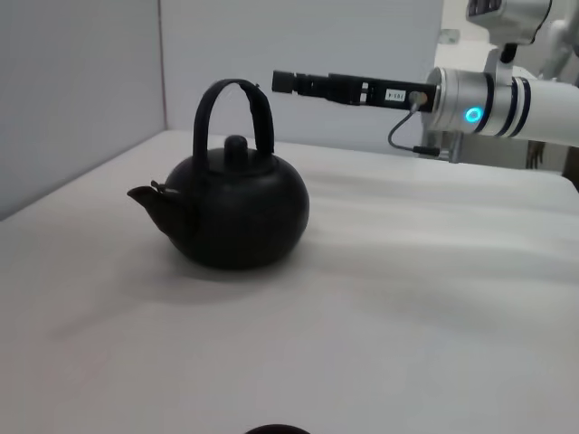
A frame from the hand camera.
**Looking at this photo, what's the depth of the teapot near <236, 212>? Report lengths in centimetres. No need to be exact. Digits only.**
45

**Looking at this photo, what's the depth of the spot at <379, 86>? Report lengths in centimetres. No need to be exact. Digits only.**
48

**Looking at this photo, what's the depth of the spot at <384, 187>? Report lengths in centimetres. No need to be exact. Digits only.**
69

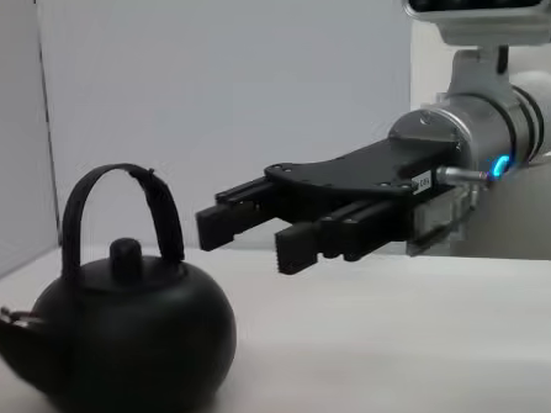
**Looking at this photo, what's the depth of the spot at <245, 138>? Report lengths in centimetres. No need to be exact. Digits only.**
80

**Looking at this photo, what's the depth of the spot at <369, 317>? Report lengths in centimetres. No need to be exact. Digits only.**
63

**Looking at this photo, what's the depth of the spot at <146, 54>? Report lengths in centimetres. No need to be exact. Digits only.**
79

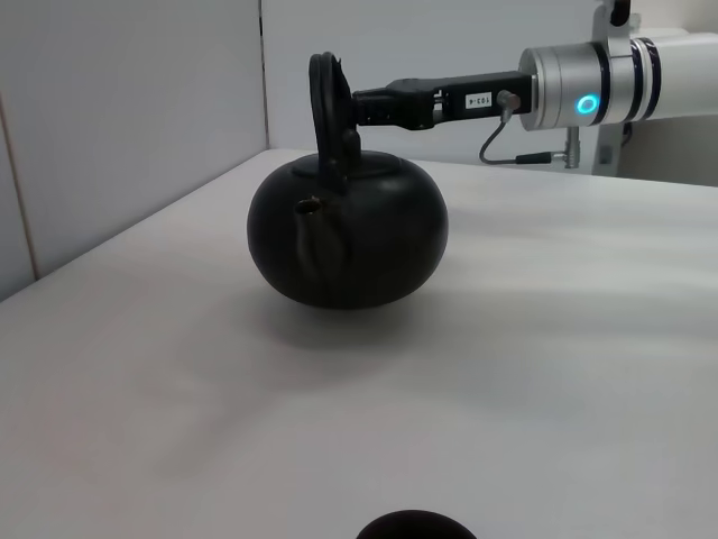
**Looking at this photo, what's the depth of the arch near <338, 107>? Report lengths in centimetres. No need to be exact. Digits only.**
41

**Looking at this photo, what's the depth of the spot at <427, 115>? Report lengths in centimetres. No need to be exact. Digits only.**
45

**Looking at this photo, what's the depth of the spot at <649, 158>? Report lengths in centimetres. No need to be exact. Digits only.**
189

